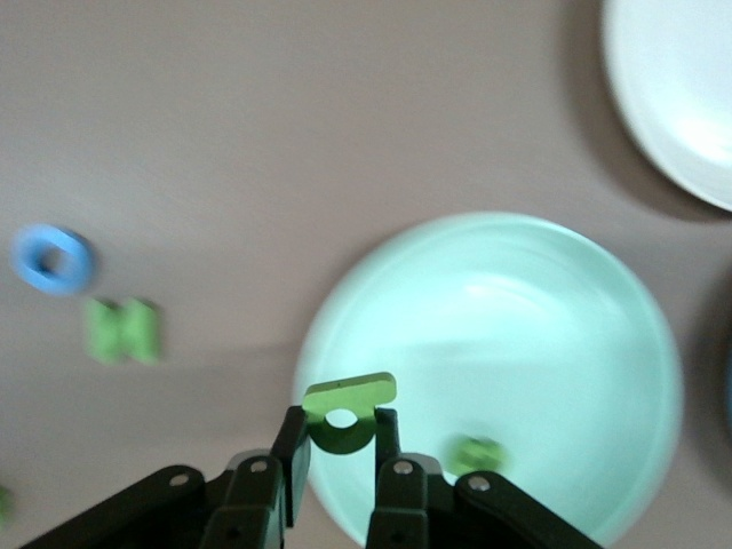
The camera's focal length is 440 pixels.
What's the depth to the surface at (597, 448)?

about 9.9 inches

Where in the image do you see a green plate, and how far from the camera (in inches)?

(538, 310), 9.6 inches

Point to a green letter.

(349, 403)

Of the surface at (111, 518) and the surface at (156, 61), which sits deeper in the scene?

the surface at (156, 61)

